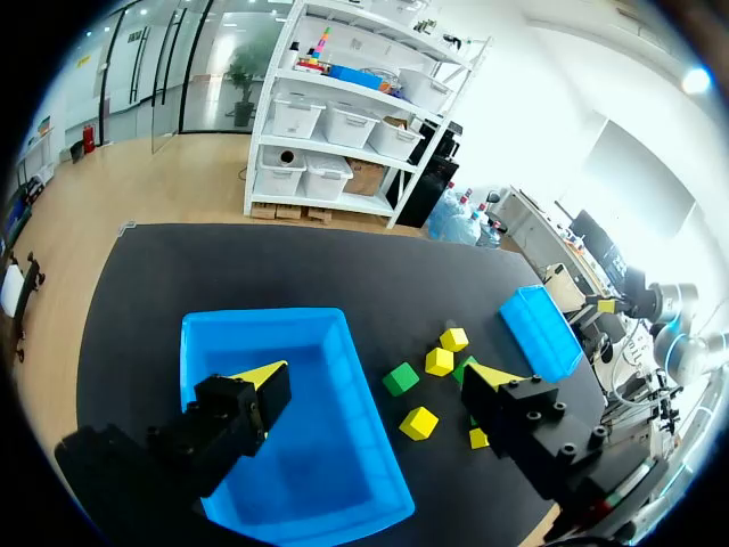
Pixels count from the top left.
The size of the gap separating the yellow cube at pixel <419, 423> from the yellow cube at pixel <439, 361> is 7 centimeters.
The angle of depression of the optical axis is 42 deg.
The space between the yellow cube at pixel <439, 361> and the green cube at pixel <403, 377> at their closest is 4 centimeters.
